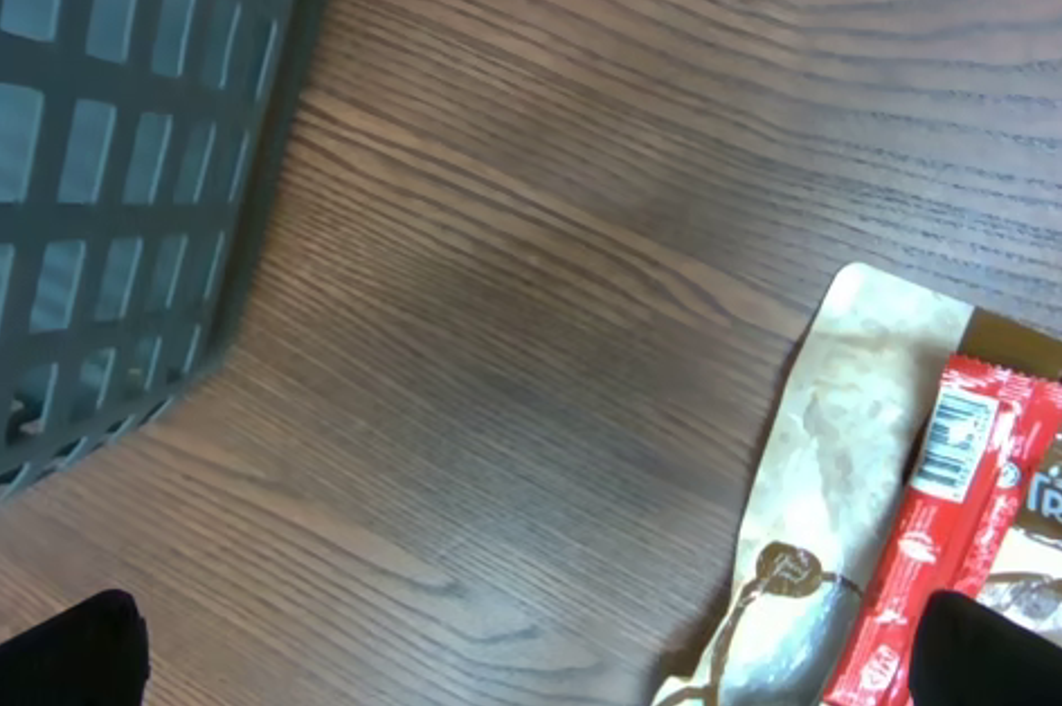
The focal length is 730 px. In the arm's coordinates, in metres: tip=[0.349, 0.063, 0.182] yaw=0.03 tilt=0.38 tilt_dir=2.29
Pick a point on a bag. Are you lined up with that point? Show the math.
Bag: at (817, 509)
Going straight down, the gripper lands at: (637, 387)
Offset right in the image: about 0.066 m
Offset up in the image: about -0.039 m
Image right, in the arm's axes = (cos(yaw), sin(yaw)) = (cos(0.03), sin(0.03)) = (1.000, 0.030)
Image up, in the arm's axes = (-sin(yaw), cos(yaw)) = (-0.030, 1.000)
Move = offset right * image right + offset up * image up = 0.066 * (1.000, 0.030) + (-0.039) * (-0.030, 1.000) = (0.067, -0.037) m
Goal = tip + move = (0.349, 0.063) + (0.067, -0.037) = (0.416, 0.026) m
Length of the move = sqrt(0.067^2 + (-0.037)^2) = 0.077 m
Lined up (within 0.02 m)? 0.077 >= 0.02, so no
